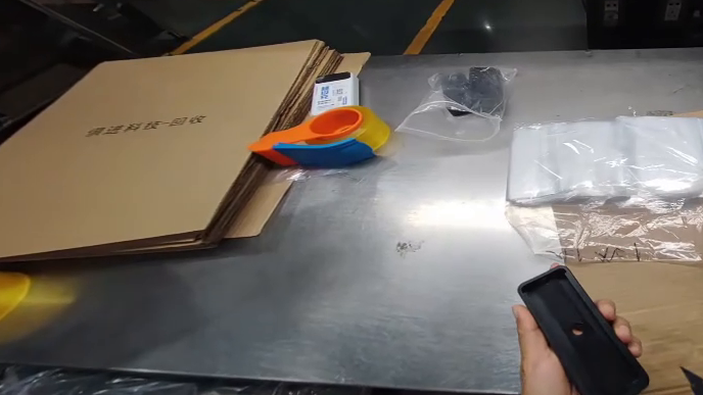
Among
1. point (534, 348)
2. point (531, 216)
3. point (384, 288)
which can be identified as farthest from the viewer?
point (384, 288)

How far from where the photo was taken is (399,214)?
524 mm

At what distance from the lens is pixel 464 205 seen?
0.473m

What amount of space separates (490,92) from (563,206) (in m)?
0.278

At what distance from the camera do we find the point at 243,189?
675mm

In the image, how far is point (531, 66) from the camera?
1.768ft

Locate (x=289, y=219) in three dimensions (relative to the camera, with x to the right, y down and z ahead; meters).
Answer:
(-0.077, 0.041, 0.622)

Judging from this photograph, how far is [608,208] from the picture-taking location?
1.101ft

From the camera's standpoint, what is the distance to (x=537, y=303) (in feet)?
0.850

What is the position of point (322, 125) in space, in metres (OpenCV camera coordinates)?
(-0.049, -0.147, 0.628)

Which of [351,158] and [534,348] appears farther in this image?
[351,158]

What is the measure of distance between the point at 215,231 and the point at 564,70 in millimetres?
610

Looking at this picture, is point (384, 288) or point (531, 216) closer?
point (531, 216)

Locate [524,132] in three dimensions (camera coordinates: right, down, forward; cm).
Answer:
(21.5, -12.4, 45.6)

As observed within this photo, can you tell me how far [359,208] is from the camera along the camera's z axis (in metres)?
0.567

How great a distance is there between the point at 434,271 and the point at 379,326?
9.0cm

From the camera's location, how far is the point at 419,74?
0.690 metres

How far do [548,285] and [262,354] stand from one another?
367mm

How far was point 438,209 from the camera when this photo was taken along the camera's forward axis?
49.2 centimetres

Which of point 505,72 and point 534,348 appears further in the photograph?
point 505,72

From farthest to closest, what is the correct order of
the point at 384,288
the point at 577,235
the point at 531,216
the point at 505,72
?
the point at 505,72
the point at 384,288
the point at 531,216
the point at 577,235

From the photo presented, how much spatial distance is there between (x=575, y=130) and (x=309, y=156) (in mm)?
410

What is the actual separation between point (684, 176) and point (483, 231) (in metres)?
0.279
